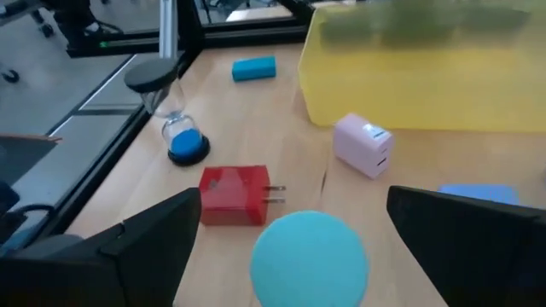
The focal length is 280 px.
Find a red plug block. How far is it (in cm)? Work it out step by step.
Location: (235, 194)
Endpoints: (242, 166), (242, 225)
Size in pixels = 225 - 166 = 59 px
True size ~ 4.9 cm
Depth = focal length * true size / size in pixels = 280 * 4.9 / 59 = 23.3 cm
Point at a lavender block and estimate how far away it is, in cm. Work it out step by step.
Location: (363, 145)
Endpoints: (334, 131), (388, 159)
Size in pixels = sqrt((388 - 334)**2 + (159 - 131)**2) = 61 px
True size ~ 5.1 cm
Depth = focal length * true size / size in pixels = 280 * 5.1 / 61 = 23.4 cm
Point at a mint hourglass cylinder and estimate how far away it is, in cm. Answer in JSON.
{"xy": [309, 257], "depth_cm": 10.3}
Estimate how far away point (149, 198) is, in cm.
26.6
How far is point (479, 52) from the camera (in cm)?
35.3
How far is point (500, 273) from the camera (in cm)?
6.2
